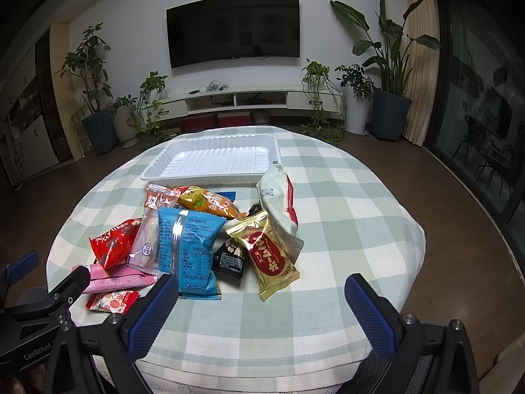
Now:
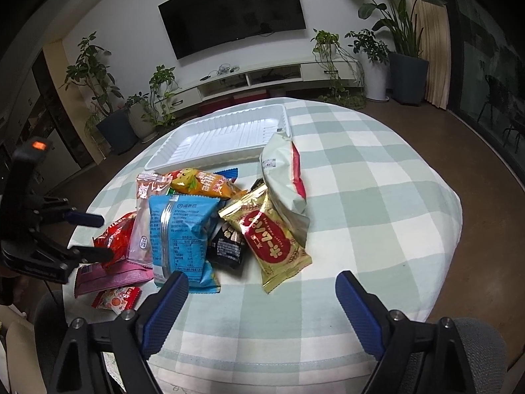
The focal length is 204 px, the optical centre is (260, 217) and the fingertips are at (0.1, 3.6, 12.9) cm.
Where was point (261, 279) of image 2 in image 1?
[259, 288]
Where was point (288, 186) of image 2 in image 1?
[284, 213]
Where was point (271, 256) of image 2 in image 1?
[269, 270]
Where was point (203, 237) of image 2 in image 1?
[210, 250]
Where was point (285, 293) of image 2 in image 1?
[278, 301]
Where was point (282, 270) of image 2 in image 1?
[276, 282]
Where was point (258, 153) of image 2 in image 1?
[252, 180]
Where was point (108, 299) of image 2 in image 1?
[106, 300]
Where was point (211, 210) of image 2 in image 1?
[219, 227]
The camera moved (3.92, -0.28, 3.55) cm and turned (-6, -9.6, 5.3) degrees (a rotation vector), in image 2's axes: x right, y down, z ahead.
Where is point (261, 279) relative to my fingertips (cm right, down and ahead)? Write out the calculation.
In image 1: (259, 288)
Lens distortion: small
Corrected for the turn = (259, 288) rotated by (6, 9.6, -5.3) degrees = (299, 264)
Disparity in x = 299 - 261 = 38 px
Pixels from centre = 299 - 260 = 39 px
Depth = (focal length * move right - pixels from centre * move ahead) / disparity = (204 * 3.92 - 39 * 3.55) / 38 = (799.68 - 138.45) / 38 = 661.23 / 38 = 17.4 cm
Right of the camera = (x - centre x) * depth / focal length = (261 - 260) * 17.4 / 204 = 0.1 cm
Down from the camera = (y - centre y) * depth / focal length = (279 - 217) * 17.4 / 204 = 5.3 cm
From the fingertips = (right, down, depth) - fingertips = (0.1, 5.3, 17.4) - (0.1, 3.6, 12.9) = (0.0, 1.7, 4.5) cm
Would closing now pinch that exact spot? no
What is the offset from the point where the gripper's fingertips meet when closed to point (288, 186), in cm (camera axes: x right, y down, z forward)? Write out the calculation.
In image 1: (284, 213)
Lens distortion: small
Corrected for the turn = (284, 213) rotated by (6, 9.6, -5.3) degrees = (319, 187)
Disparity in x = 319 - 288 = 31 px
Pixels from centre = 319 - 260 = 59 px
Depth = (focal length * move right - pixels from centre * move ahead) / disparity = (204 * 3.92 - 59 * 3.55) / 31 = (799.68 - 209.45) / 31 = 590.23 / 31 = 19.0 cm
Right of the camera = (x - centre x) * depth / focal length = (288 - 260) * 19.0 / 204 = 2.6 cm
Down from the camera = (y - centre y) * depth / focal length = (186 - 217) * 19.0 / 204 = -2.9 cm
From the fingertips = (right, down, depth) - fingertips = (2.6, -2.9, 19.0) - (0.1, 3.6, 12.9) = (2.5, -6.5, 6.1) cm
Would closing now pinch that exact spot? no
